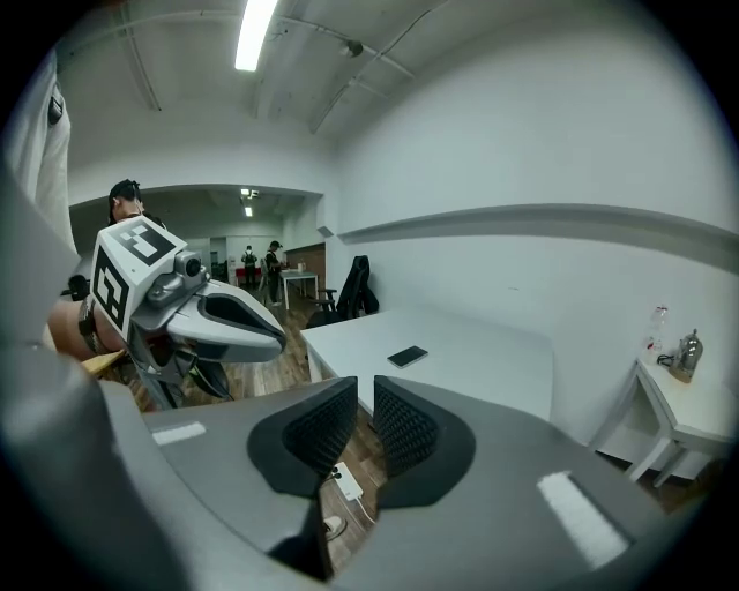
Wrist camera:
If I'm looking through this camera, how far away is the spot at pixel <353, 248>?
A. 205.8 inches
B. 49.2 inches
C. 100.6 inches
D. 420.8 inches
C
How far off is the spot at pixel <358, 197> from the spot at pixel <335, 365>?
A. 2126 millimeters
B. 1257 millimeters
A
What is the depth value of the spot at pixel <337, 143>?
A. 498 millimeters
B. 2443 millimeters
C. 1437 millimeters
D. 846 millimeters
B
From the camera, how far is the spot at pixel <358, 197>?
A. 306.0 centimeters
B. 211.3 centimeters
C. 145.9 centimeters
B
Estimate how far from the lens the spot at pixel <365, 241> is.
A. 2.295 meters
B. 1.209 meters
A
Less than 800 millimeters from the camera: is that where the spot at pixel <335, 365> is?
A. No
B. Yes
B
